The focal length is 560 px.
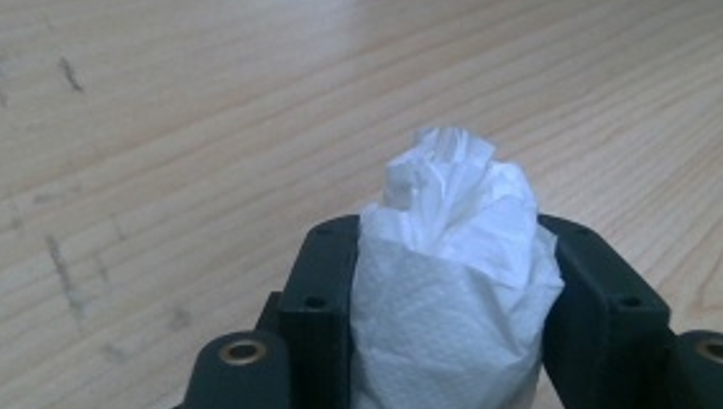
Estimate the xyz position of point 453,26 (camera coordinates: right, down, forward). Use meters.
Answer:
(0.037, -0.070, 0.221)

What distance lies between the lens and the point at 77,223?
16.1cm

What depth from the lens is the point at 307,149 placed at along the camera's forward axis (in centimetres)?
18.0

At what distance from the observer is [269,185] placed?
0.171m

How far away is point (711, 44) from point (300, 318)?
22.7cm

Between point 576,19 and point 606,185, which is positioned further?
point 576,19

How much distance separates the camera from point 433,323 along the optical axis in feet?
0.261

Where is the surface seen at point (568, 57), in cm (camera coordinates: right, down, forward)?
(8.0, -5.7, 21.4)

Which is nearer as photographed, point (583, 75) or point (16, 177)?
point (16, 177)

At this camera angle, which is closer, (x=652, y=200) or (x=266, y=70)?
(x=652, y=200)

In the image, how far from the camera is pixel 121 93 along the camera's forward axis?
0.192m

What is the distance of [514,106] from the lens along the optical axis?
0.645 ft

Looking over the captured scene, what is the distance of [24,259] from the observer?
0.154m

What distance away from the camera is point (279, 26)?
0.217 metres

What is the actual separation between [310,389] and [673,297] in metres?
0.124

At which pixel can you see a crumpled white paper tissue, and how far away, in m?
(448, 308), 0.080 m

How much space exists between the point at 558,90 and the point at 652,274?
0.078 metres

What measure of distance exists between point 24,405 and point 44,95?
4.14 inches
